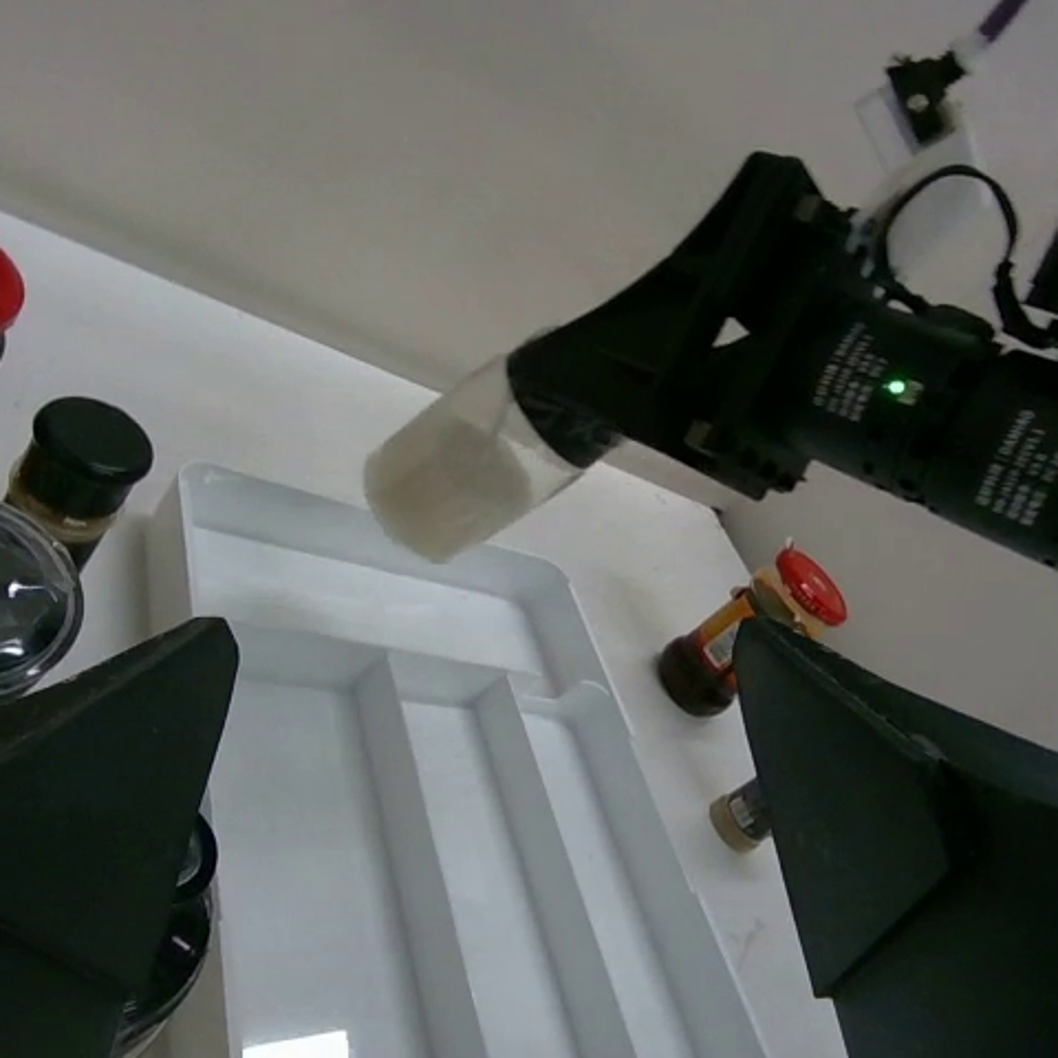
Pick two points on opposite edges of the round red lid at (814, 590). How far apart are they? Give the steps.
True size: about 6.1 cm
Endpoints: (783, 552), (840, 622)
Apparent size = sqrt((840 - 783)^2 + (622 - 552)^2) = 90 px
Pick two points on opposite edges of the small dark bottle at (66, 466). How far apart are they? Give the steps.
True size: about 3.6 cm
Endpoints: (31, 442), (122, 504)
Apparent size = sqrt((122 - 31)^2 + (504 - 442)^2) = 110 px
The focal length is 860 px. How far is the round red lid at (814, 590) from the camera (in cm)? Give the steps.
Depth = focal length * true size / apparent size = 860 * 6.1 / 90 = 58.3 cm
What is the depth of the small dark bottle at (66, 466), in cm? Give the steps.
Depth = focal length * true size / apparent size = 860 * 3.6 / 110 = 28.1 cm
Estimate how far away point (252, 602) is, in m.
0.44
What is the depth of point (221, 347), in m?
0.57
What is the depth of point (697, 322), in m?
0.28
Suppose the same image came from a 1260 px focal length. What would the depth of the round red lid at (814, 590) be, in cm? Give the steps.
Depth = focal length * true size / apparent size = 1260 * 6.1 / 90 = 85.4 cm
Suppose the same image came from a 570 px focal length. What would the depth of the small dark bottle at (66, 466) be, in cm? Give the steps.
Depth = focal length * true size / apparent size = 570 * 3.6 / 110 = 18.7 cm
